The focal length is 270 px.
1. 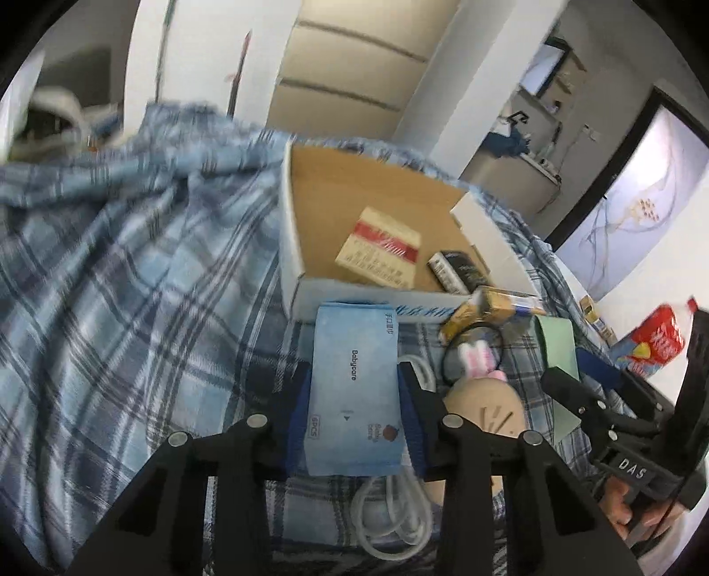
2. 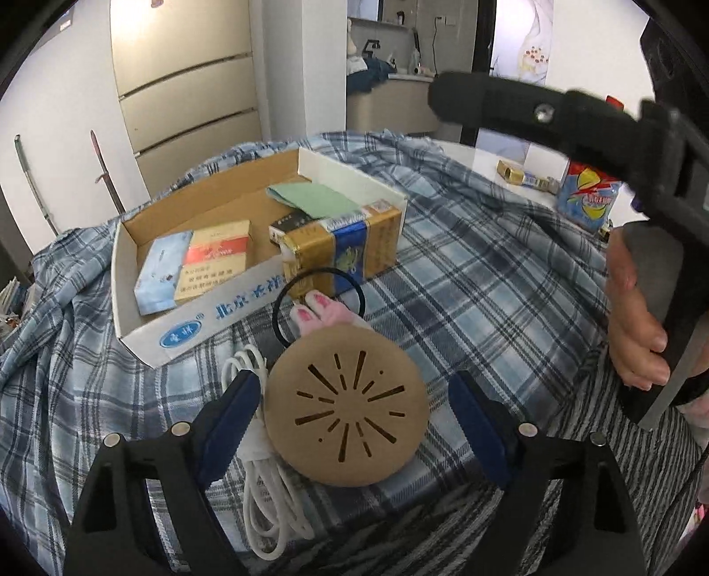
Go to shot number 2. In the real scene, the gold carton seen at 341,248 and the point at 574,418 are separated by 7.4 inches, point to point.
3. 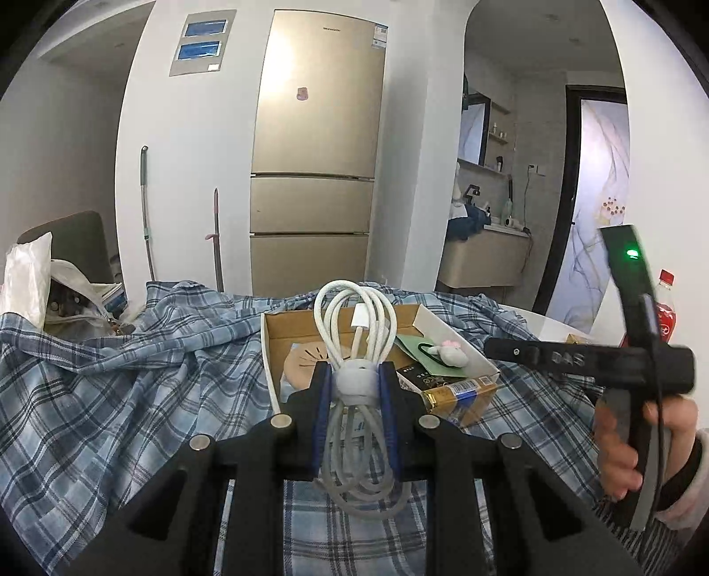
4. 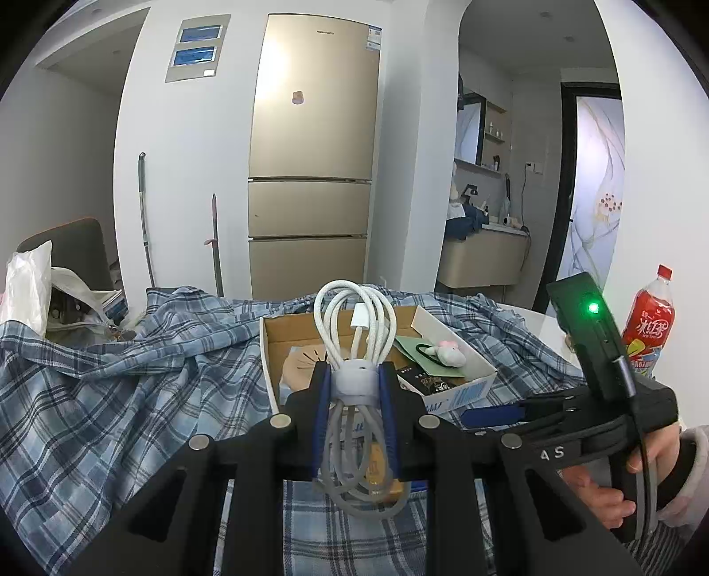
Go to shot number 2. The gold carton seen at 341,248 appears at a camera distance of 6.5 inches.
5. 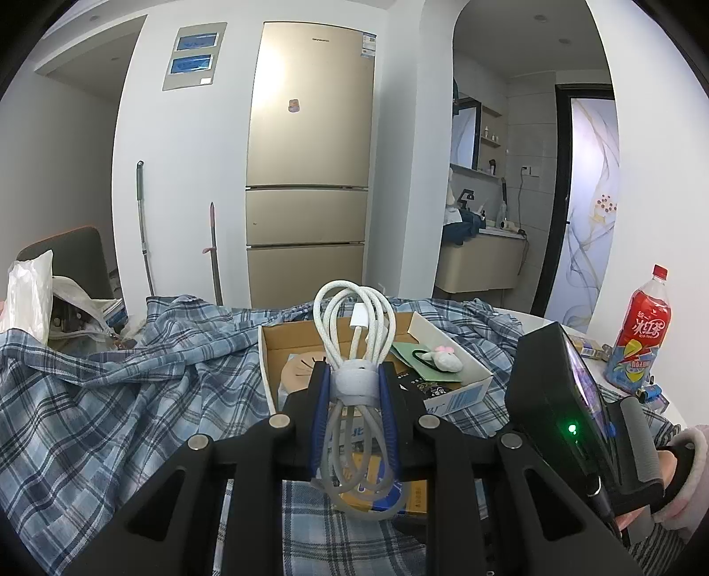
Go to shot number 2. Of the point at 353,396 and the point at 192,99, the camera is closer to the point at 353,396.
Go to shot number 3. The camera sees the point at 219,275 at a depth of 48.5 inches.
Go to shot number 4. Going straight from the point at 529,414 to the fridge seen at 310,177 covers 42.7 inches.
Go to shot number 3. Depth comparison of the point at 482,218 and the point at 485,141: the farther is the point at 485,141.
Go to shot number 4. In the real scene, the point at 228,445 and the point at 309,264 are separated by 44.7 inches, point to point.
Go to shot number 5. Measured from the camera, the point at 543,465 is 1.9 inches away.
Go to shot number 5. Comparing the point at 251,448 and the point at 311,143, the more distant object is the point at 311,143.
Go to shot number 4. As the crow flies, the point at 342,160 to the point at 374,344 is 42.8 inches.
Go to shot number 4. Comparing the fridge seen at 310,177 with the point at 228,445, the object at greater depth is the fridge seen at 310,177.
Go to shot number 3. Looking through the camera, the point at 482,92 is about 58.9 inches away.
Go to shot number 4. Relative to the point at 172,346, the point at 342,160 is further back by 30.5 inches.
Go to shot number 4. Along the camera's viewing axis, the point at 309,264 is 46.3 inches out.
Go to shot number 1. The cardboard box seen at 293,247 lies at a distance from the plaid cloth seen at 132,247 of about 4.6 inches.
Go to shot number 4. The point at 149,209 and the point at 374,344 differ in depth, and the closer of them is the point at 374,344.
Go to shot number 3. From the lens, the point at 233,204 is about 54.7 inches away.
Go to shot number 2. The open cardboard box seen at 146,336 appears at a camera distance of 5.0 inches.
